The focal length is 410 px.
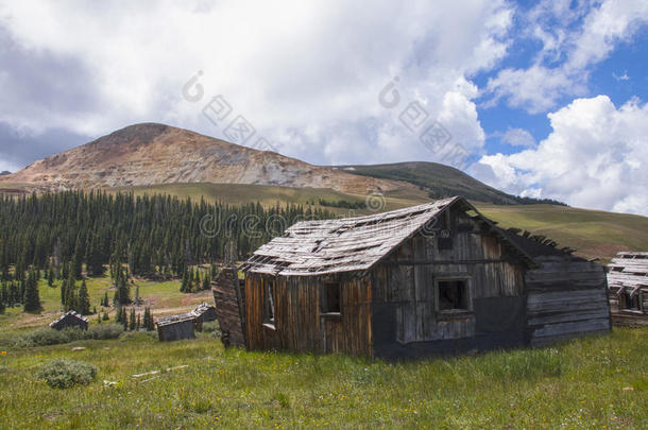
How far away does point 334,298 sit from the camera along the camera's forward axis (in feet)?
53.7

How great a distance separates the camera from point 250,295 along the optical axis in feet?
54.0

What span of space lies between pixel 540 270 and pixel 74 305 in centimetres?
6191

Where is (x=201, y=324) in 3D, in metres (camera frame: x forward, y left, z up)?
(37.25, 11.11, -9.91)

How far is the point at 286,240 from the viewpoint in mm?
18609

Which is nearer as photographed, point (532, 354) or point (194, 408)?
point (194, 408)

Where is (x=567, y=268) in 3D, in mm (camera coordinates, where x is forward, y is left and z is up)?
(16344, -9688, -2111)

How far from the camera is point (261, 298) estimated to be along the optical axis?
52.0 ft

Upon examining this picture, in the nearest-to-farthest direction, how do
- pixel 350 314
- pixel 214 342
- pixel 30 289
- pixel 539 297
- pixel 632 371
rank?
pixel 632 371
pixel 350 314
pixel 539 297
pixel 214 342
pixel 30 289

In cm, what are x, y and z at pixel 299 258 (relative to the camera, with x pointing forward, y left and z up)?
(1515, 92, -160)

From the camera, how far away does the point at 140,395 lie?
923cm

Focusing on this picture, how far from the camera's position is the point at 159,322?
97.6 ft

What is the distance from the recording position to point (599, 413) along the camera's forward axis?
7.14 metres

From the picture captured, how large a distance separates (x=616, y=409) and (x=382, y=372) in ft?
15.6

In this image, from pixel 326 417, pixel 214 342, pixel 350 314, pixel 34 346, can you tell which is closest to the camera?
pixel 326 417

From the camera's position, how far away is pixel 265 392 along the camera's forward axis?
920 centimetres

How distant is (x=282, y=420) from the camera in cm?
728

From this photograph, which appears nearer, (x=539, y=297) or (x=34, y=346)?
(x=539, y=297)

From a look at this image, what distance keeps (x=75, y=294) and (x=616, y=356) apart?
7210 centimetres

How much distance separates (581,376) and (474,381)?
2.55m

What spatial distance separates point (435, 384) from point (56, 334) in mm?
31637

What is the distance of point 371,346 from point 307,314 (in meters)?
2.51
